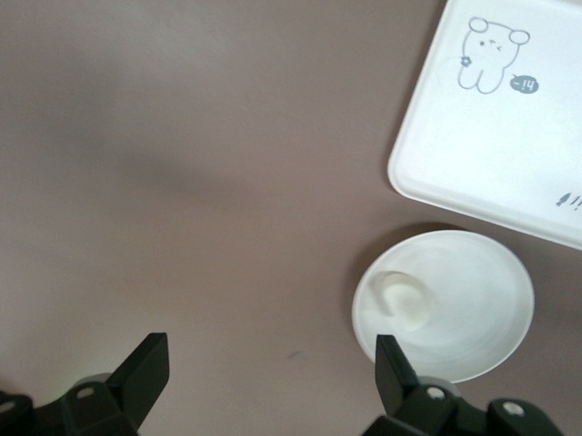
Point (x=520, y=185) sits 0.374 m from the camera.
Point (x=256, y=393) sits 0.483 m from the camera.
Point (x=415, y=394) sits 0.106 m from the camera.
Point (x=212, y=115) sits 0.382 m from the camera.
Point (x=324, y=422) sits 0.488 m from the camera.
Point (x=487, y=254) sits 0.390 m from the camera.
